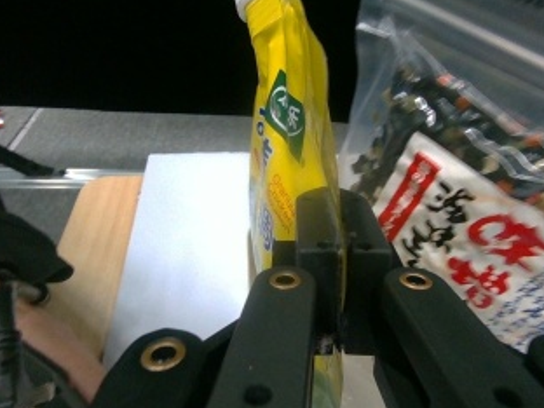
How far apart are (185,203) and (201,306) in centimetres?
11.5

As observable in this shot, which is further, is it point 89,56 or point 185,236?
point 89,56

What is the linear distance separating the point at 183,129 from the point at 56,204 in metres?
0.522

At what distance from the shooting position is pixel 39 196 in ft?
4.236

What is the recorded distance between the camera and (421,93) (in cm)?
16.0

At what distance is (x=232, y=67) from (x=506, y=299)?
121.2 centimetres

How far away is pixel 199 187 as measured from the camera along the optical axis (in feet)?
1.289

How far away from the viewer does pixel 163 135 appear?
4.861 feet

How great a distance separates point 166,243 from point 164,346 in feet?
0.967

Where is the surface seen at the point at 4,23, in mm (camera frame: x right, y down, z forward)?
(-773, -523, 1128)

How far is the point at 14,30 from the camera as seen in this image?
3.755 ft

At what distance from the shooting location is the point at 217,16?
1115 millimetres

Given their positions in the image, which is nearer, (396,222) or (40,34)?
(396,222)

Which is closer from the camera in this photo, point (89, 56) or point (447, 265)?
point (447, 265)

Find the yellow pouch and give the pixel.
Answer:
(288, 126)

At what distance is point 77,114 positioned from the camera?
1553mm

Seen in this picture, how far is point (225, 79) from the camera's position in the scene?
127.9 centimetres

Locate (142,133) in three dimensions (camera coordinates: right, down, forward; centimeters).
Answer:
(-49.7, -27.2, 148.3)
